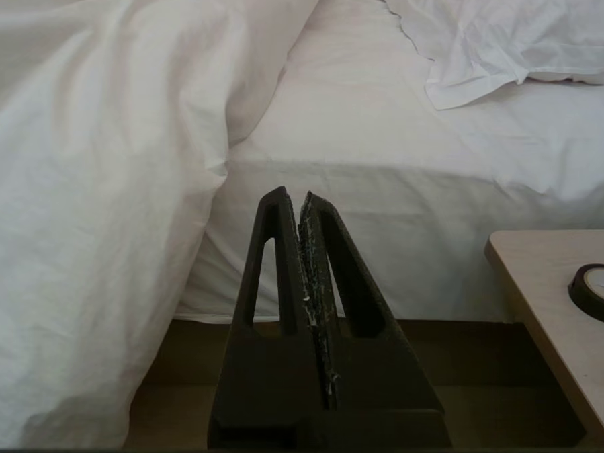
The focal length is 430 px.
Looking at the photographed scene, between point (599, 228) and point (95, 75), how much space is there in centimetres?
58.9

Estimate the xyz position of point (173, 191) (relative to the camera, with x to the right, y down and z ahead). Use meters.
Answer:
(-0.117, -0.032, 0.388)

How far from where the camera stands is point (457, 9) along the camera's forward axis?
63.2 centimetres

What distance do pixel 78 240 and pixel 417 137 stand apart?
15.00 inches

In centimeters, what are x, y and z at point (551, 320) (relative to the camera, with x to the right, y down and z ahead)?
(22.3, 8.5, 40.5)

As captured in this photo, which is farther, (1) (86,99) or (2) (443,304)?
(2) (443,304)

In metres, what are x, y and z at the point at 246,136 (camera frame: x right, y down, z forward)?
(-0.063, -0.103, 0.491)

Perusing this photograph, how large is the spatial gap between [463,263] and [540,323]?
0.501 feet

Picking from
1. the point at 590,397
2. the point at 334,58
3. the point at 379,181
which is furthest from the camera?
the point at 334,58

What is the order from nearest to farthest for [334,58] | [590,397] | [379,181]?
[590,397] → [379,181] → [334,58]

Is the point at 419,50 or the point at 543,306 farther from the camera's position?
the point at 419,50

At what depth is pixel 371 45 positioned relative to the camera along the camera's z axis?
2.395 ft

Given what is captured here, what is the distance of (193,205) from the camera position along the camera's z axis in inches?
15.41

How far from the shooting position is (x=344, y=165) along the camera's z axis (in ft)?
1.61

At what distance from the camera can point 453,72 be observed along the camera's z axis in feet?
1.86

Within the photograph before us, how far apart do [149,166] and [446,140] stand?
333 mm

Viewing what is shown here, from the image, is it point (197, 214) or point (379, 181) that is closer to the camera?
point (197, 214)

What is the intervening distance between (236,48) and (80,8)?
0.588ft

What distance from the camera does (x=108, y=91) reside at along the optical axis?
1.374 ft

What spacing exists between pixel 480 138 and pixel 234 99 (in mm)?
288

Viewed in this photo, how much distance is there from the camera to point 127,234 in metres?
0.38

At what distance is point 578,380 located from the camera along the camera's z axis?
1.179 ft

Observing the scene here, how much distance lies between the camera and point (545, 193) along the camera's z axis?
19.81 inches
